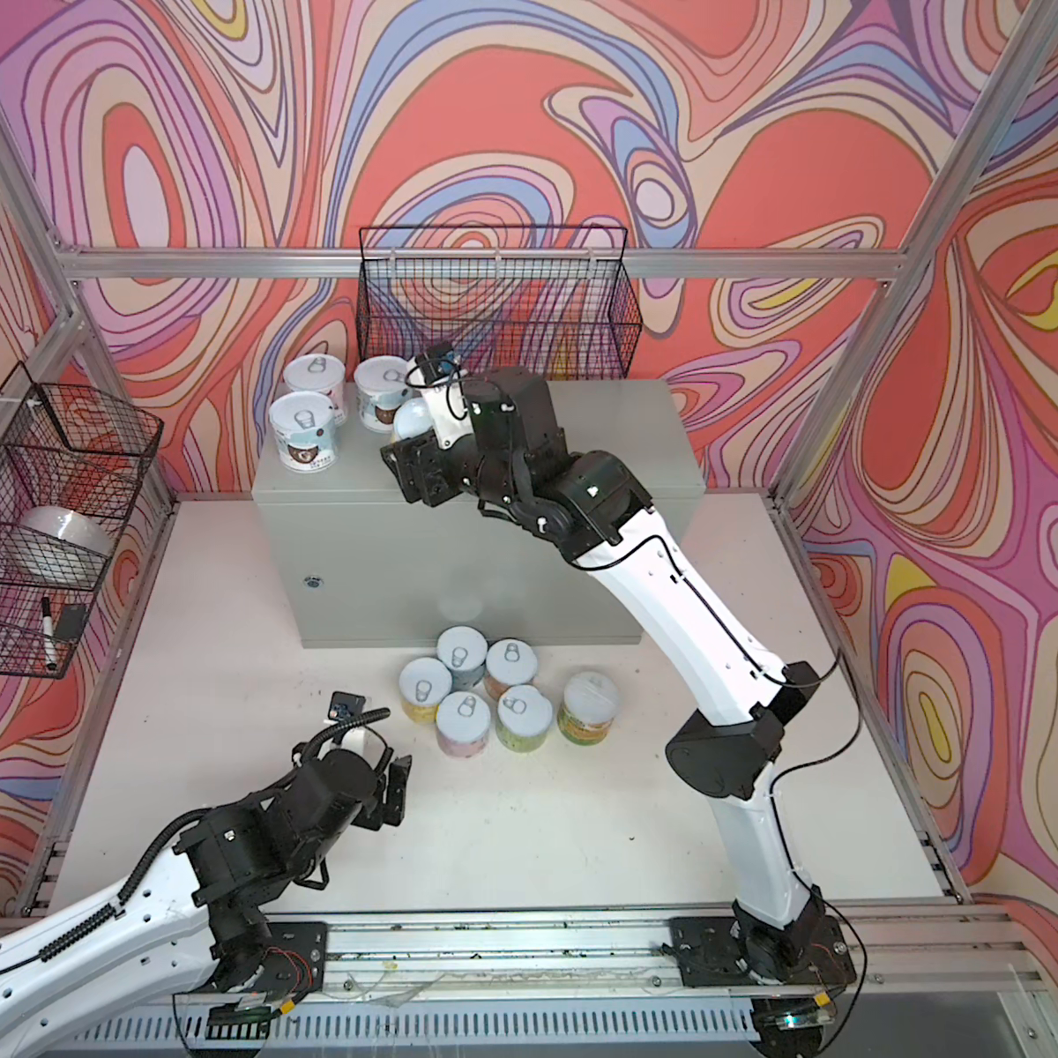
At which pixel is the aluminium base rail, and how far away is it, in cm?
(564, 982), 74.2 cm
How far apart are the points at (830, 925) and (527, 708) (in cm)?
43.2
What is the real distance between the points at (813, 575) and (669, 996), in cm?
77.3
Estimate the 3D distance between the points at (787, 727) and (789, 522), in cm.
90.2
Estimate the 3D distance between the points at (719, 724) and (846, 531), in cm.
75.7
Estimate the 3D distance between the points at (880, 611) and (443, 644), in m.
0.69
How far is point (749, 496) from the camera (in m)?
1.27
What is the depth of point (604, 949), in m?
0.77
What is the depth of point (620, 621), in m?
0.54
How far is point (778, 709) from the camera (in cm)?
56.4
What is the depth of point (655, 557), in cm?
51.1
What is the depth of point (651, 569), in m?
0.51
